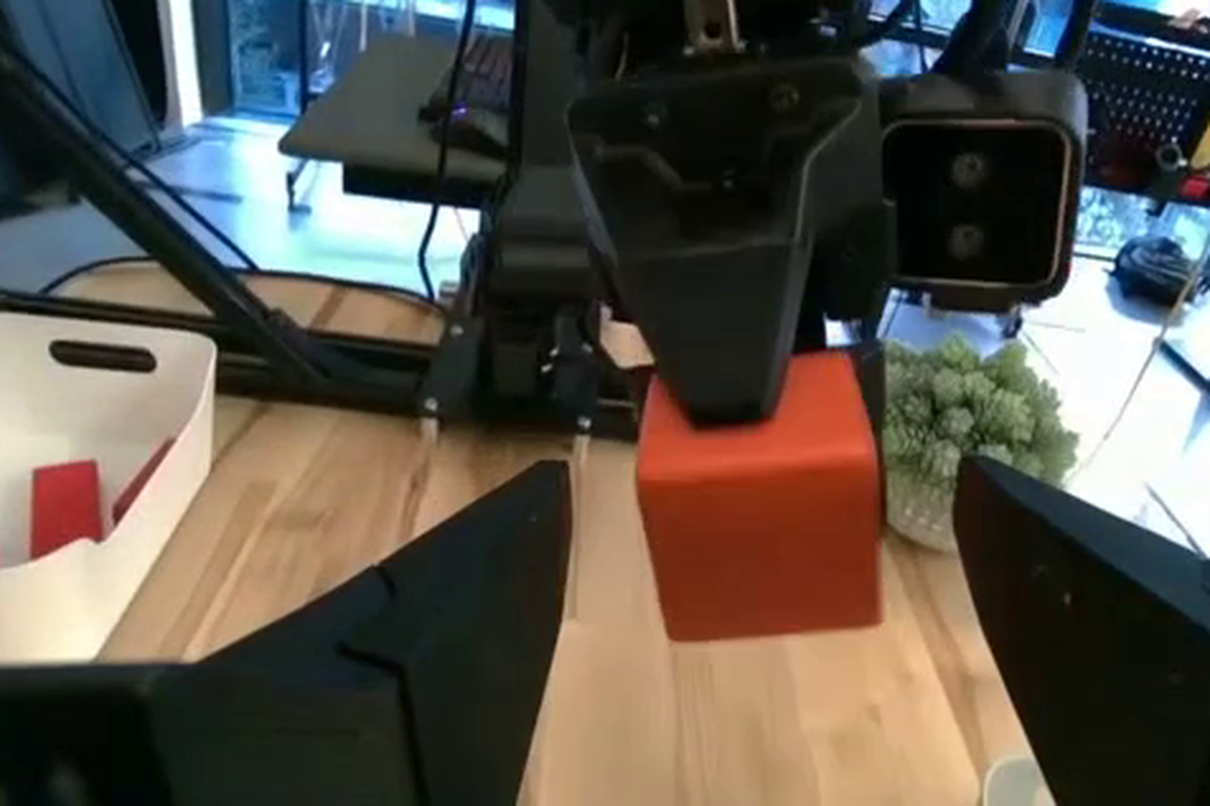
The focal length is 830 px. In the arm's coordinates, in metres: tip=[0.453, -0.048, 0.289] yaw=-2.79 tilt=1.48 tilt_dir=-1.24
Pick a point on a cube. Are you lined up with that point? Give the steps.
Cube: at (753, 502)
Where the gripper would land if lowered vertically: (776, 490)
Offset right in the image: about -0.003 m
Offset up in the image: about -0.001 m
Image right, in the arm's axes = (cos(yaw), sin(yaw)) = (cos(-2.79), sin(-2.79)) = (-0.939, -0.344)
Image up, in the arm's axes = (-sin(yaw), cos(yaw)) = (0.344, -0.939)
Move = offset right * image right + offset up * image up = -0.003 * (-0.939, -0.344) + (-0.001) * (0.344, -0.939) = (0.002, 0.002) m
Goal = tip + move = (0.453, -0.048) + (0.002, 0.002) = (0.455, -0.046) m
Distance to move = sqrt(0.002^2 + 0.002^2) = 0.003 m
Lined up (within 0.02 m)? 0.003 < 0.02, so yes
